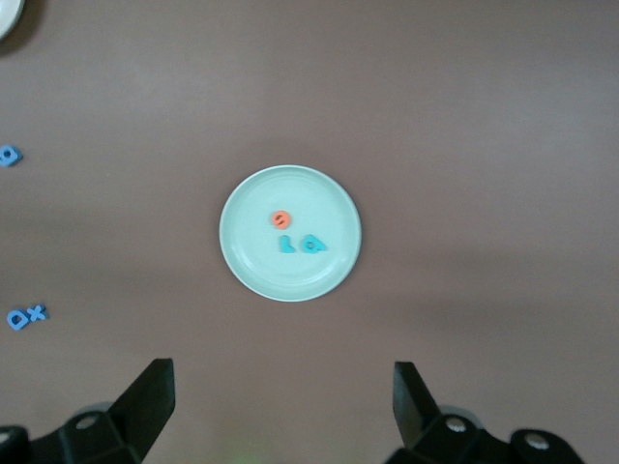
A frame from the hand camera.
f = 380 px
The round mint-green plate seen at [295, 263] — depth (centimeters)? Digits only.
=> 55.5
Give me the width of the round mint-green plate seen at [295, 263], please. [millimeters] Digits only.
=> 199
